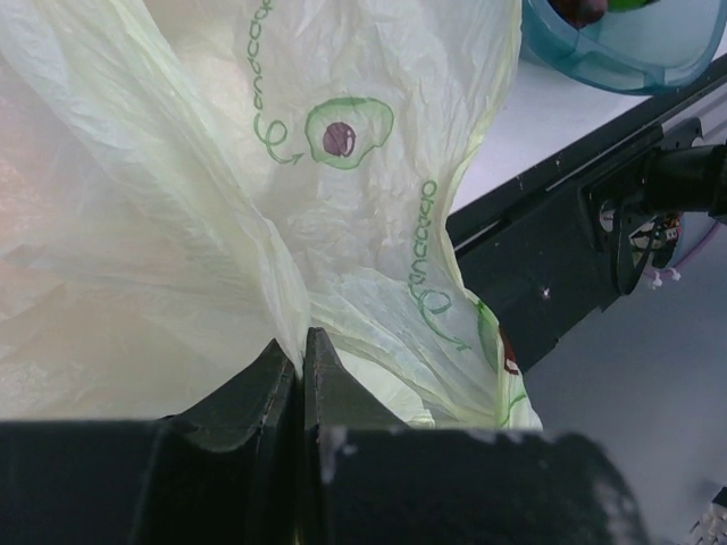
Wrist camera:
### What depth does the camera see the black rail at <570, 227> at (inches)? Reply in plain English.
By my estimate, the black rail at <570, 227> is 18.8 in from the camera.

### Compute the norm of the vector from the black rail at <570, 227> to the surface at <41, 75>. Measure in inches. Reply in plain English.
Measured point to point, the black rail at <570, 227> and the surface at <41, 75> are 17.1 in apart.

### Distance of the surface at <334, 220> from the lens (inches)? Reply in plain English.
The photo places the surface at <334, 220> at a depth of 11.7 in.

### how far apart the surface at <339, 224> and the surface at <386, 212>
Measure in inches. Reply in plain English.
The distance separating the surface at <339, 224> and the surface at <386, 212> is roughly 1.2 in.

### Calculate the distance from the surface at <5, 134> to the surface at <334, 220>. Measure in inches. Reply in plain English.
In the real scene, the surface at <5, 134> and the surface at <334, 220> are separated by 7.0 in, point to point.

### Can you see whether the surface at <134, 285> or the surface at <339, 224> is farther from the camera? Reply in plain English.
Of the surface at <134, 285> and the surface at <339, 224>, the camera is farther from the surface at <339, 224>.

### The surface at <41, 75> — depth (inches)? Reply in plain English.
The distance between the camera and the surface at <41, 75> comes out to 8.3 in.

